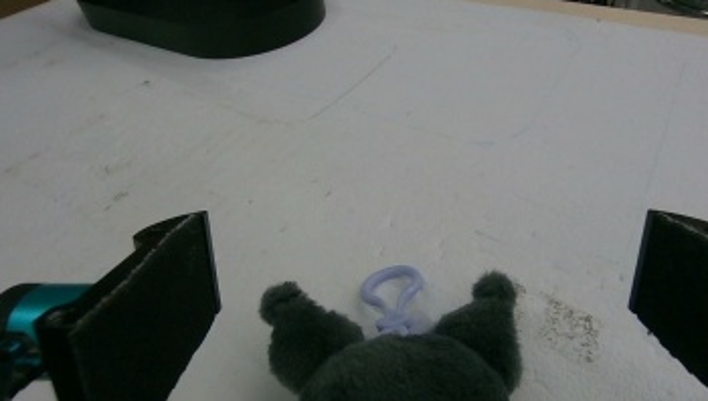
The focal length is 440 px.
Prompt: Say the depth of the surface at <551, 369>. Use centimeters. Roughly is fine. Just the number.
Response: 16

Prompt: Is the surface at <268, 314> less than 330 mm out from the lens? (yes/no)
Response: yes

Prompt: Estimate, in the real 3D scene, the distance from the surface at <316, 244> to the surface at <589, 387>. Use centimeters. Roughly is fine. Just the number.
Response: 13

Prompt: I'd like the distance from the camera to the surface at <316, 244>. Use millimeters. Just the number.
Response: 221

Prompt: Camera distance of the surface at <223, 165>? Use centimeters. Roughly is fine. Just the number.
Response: 28

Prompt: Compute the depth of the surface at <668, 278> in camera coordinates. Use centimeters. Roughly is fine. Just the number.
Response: 8

